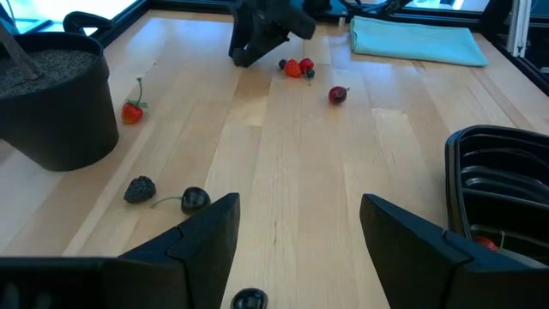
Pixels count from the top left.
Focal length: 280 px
From the camera's view, which side of the blackberry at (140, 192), left or right, is farther from the gripper?
Left.
Turned upside down by a half turn, would the image show the blackberry in its right half?
Yes.
